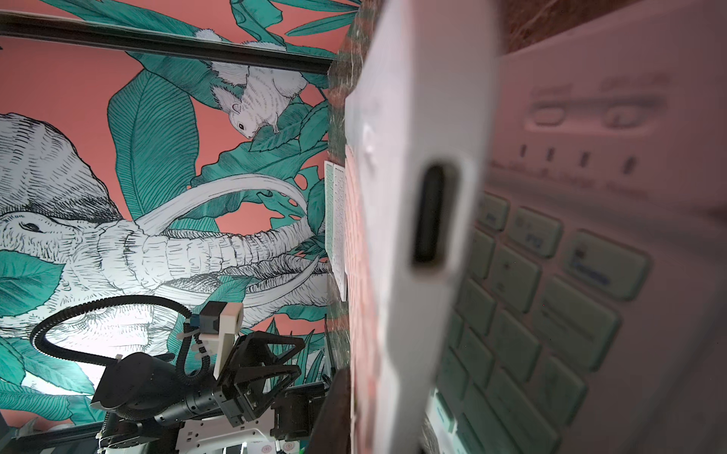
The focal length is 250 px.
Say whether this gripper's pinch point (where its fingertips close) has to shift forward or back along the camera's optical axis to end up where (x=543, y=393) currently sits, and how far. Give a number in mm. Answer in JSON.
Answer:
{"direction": "back", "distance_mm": 29}

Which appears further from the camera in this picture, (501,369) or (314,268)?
(314,268)

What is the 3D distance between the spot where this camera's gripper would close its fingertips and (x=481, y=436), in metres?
0.046

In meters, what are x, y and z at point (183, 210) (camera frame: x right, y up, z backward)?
(-0.483, 0.059, -0.695)

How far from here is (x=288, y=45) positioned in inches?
22.19

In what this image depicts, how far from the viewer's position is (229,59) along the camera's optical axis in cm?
62.4

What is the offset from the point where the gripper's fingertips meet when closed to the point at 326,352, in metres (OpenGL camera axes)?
(-0.111, -0.319, -0.751)

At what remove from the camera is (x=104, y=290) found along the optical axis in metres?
0.696

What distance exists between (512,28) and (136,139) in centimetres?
81.8

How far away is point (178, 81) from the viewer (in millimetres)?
624

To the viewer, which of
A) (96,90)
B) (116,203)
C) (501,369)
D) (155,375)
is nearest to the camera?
(501,369)

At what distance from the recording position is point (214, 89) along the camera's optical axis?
0.646 meters

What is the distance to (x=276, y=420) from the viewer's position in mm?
561

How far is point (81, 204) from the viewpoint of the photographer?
2.083 ft

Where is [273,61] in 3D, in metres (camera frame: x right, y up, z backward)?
(-0.220, 0.408, -0.648)

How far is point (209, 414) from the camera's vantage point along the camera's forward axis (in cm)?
7.8

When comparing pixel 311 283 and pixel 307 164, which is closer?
pixel 307 164

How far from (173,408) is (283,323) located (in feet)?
1.750

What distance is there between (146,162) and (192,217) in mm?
162

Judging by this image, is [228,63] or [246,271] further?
[246,271]

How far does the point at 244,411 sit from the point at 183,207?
0.568 metres

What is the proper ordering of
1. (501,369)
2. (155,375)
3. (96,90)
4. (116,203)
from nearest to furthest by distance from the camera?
(501,369), (155,375), (96,90), (116,203)

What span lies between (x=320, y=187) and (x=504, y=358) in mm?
733

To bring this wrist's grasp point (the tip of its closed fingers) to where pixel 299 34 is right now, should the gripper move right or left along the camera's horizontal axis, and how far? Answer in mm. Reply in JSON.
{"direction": "left", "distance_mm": 123}

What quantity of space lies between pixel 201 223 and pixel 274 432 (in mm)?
526

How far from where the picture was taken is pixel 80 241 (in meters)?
0.654

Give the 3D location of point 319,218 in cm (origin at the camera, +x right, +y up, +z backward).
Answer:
(-12.5, 4.3, -79.8)
